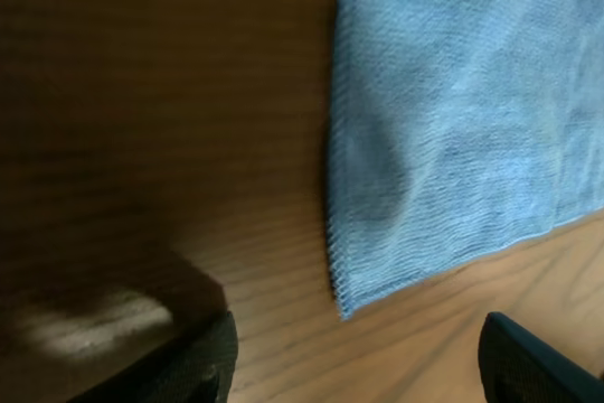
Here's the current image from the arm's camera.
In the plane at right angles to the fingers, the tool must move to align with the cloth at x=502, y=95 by 62 millimetres to the right and 46 millimetres up.
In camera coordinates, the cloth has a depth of 150 millimetres.
